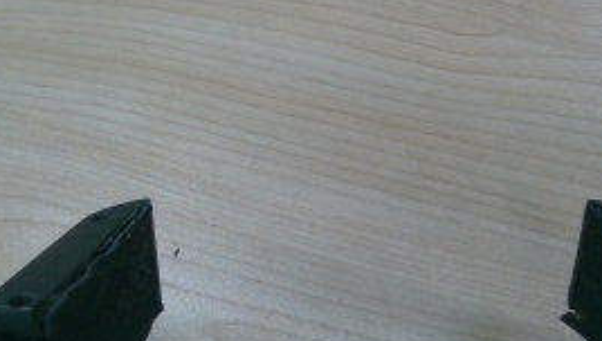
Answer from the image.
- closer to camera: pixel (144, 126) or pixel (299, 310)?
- Pixel (299, 310).
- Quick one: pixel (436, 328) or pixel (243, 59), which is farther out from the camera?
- Pixel (243, 59).
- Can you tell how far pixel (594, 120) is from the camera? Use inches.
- Roughly 6.0 inches.
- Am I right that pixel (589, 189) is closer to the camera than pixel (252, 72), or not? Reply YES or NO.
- YES.
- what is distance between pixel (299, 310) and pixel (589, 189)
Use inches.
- Roughly 3.6 inches.
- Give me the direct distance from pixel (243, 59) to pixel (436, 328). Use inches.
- Roughly 4.5 inches.
